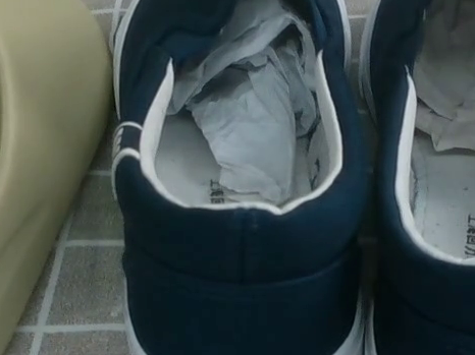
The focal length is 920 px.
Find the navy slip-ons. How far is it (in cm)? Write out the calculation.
Location: (242, 293)
Opposite edges: (115, 194), (368, 168)
Size in the image = √((368 - 115)² + (194 - 168)²) = 254 px
Physical size ≈ 6.9 cm
Depth = focal length · physical size / size in the image = 920 · 6.9 / 254 = 25.0 cm
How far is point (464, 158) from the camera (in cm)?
30.6
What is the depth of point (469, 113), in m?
0.31
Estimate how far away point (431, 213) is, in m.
0.29
